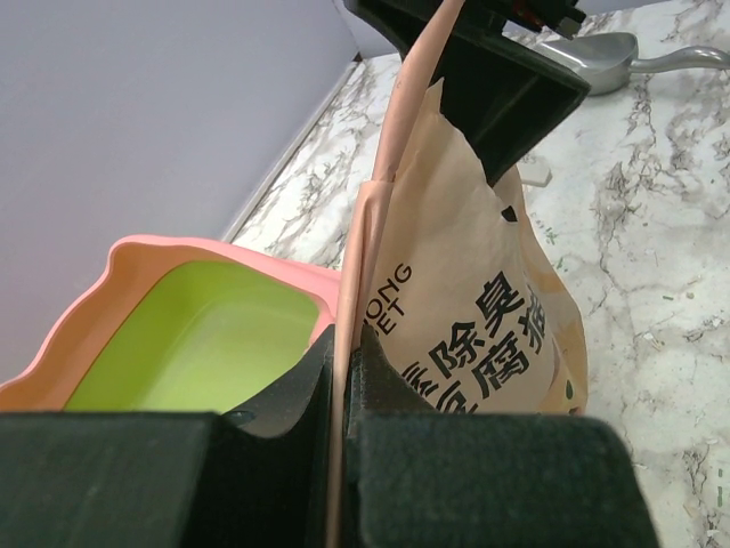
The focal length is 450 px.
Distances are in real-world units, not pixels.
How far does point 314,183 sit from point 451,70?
0.522 meters

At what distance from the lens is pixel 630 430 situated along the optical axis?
312 mm

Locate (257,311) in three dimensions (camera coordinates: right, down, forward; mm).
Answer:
(-138, 38, 552)

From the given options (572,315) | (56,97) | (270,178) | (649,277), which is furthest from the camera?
(270,178)

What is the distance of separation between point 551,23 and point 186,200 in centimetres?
59.0

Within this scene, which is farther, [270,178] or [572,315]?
[270,178]

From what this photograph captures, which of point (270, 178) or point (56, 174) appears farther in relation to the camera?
point (270, 178)

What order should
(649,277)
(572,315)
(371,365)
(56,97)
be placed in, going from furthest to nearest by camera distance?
(56,97) → (649,277) → (572,315) → (371,365)

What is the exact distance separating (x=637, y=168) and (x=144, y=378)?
599mm

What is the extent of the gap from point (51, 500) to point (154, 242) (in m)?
0.490

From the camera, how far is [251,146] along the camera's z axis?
2.410 feet

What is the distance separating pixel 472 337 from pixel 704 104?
453 mm

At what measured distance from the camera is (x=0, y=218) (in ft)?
1.590

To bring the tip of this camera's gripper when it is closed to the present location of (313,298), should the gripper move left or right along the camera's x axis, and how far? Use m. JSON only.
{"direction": "left", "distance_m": 0.041}

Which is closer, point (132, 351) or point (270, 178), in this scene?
point (132, 351)

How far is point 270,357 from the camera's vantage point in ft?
1.631

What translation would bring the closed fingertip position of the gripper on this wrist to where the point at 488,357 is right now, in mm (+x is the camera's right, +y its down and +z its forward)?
(55, 13, 31)

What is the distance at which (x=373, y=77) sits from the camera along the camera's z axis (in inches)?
31.43

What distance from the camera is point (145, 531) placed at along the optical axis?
2.8 centimetres

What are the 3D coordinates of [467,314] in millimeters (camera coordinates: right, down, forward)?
(37, 13, 170)

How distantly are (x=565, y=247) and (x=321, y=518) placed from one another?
16.06 inches

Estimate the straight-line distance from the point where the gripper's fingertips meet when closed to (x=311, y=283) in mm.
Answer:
241

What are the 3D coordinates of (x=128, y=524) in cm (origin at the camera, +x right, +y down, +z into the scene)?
(-1.6, 1.6, 2.9)

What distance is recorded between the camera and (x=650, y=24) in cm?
55.6

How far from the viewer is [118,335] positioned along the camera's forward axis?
52.3cm

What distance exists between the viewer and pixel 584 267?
15.78 inches

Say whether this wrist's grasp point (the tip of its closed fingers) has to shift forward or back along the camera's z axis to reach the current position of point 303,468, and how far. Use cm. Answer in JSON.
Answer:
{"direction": "back", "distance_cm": 9.7}
